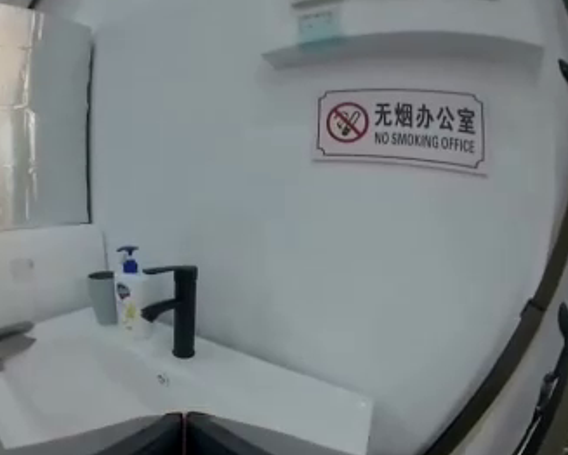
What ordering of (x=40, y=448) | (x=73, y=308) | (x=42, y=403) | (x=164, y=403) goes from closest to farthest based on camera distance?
(x=40, y=448)
(x=42, y=403)
(x=164, y=403)
(x=73, y=308)

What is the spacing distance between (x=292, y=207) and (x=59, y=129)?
71.4 centimetres

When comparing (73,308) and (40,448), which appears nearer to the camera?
(40,448)

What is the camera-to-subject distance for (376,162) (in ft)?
1.40

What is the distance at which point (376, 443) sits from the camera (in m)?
0.40

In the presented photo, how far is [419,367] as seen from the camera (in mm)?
393

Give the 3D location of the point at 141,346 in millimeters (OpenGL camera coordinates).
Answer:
(-280, -241, -439)

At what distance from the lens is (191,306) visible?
0.44m

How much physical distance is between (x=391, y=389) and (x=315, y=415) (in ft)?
0.48

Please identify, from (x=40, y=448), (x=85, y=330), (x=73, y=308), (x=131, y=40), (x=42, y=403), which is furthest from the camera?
(x=131, y=40)

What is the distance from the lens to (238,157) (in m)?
0.50

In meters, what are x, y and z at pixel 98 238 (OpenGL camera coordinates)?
(-0.542, -0.015, -0.647)

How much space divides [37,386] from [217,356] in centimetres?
34.6

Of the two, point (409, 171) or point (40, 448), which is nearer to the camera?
point (40, 448)

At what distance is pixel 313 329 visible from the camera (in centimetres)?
45.6

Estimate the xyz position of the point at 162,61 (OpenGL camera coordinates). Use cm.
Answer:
(-26.1, 42.2, -56.2)

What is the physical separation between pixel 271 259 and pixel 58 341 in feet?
1.60

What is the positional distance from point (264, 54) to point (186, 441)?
1.730 ft

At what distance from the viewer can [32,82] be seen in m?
0.49

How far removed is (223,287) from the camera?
0.52 m

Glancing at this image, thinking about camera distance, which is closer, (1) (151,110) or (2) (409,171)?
(2) (409,171)

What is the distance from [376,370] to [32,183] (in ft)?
3.04

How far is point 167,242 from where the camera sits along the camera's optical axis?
22.56 inches
